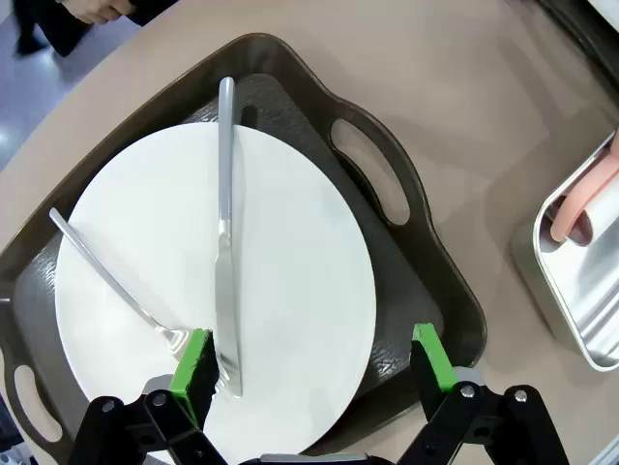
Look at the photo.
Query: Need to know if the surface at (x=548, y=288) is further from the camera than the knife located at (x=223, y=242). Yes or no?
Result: no
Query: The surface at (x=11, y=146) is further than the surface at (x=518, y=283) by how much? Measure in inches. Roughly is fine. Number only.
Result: 45
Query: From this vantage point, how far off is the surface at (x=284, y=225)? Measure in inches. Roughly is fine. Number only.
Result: 9
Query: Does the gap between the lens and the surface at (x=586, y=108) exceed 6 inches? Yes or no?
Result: yes
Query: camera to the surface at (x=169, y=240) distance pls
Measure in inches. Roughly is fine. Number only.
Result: 9
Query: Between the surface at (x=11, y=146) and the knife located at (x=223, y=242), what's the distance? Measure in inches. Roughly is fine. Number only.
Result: 79
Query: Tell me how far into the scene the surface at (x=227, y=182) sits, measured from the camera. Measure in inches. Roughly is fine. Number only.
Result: 9
